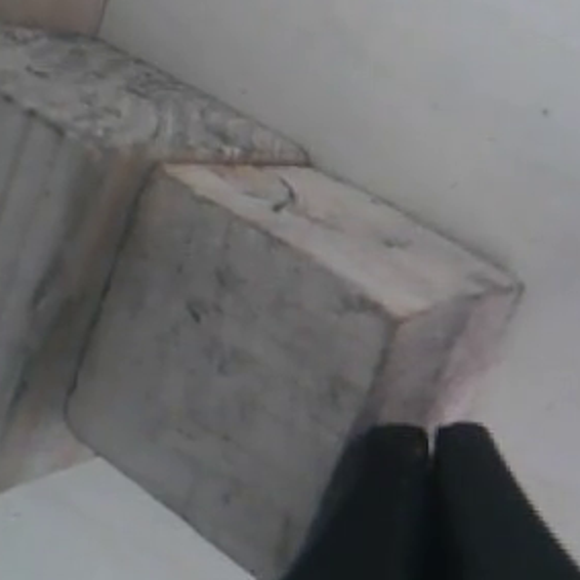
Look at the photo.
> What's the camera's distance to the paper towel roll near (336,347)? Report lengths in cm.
I don't see the paper towel roll anywhere in the frame.
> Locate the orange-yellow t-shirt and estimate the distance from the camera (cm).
I don't see any orange-yellow t-shirt in this image.
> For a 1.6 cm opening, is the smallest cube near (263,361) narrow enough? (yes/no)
No
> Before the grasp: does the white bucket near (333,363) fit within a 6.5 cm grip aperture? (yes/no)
There isn't a white bucket in this view.
